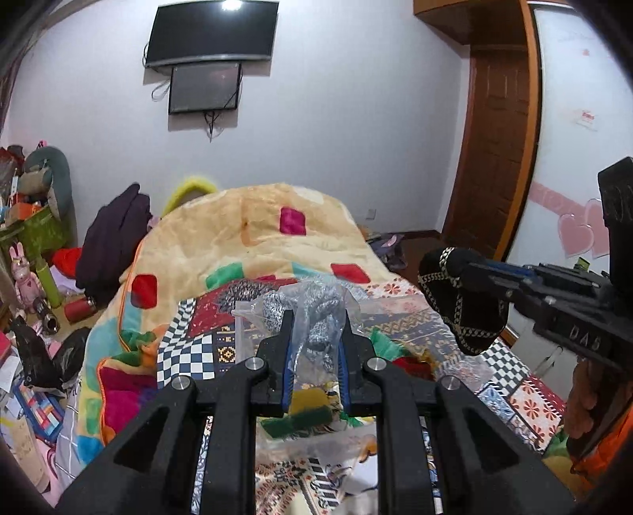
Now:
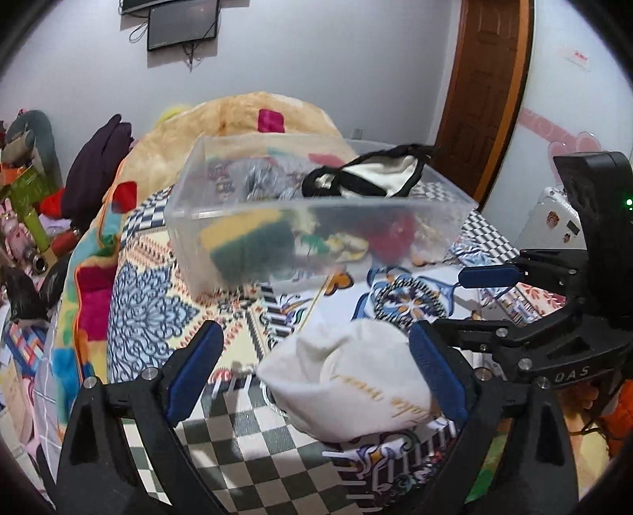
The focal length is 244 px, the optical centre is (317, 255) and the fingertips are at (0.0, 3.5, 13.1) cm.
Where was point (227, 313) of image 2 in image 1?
[283, 481]
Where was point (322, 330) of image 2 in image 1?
[367, 506]
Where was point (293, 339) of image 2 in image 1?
[342, 505]
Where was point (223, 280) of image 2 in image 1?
[276, 453]
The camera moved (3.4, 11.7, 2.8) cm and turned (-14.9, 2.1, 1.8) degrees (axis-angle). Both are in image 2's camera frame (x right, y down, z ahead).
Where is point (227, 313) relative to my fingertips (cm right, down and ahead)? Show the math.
Match in image 1: (283, 481)
Lens distortion: too large to triangulate
Estimated depth ≈ 16.3 cm
Right of the camera ≈ -6.4 cm
Down from the camera ≈ 4.1 cm
From the fingertips = (right, down, depth) - fingertips = (-6.4, 4.1, 16.3) - (0.0, 3.5, 13.1) = (-6.4, 0.6, 3.2) cm
Would closing now pinch that exact spot? no
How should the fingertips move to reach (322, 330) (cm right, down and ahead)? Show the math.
Match in image 1: (367, 506)
Lens distortion: too large to triangulate
Estimated depth ≈ 12.7 cm
Right of the camera = (x - centre x) × depth / focal length = (322 - 317) × 12.7 / 244 = 0.3 cm
Down from the camera = (y - centre y) × depth / focal length = (330 - 255) × 12.7 / 244 = 3.9 cm
From the fingertips = (right, down, depth) - fingertips = (0.3, 3.9, 12.7) - (0.0, 3.5, 13.1) = (0.3, 0.4, -0.4) cm
Would closing now pinch that exact spot? yes
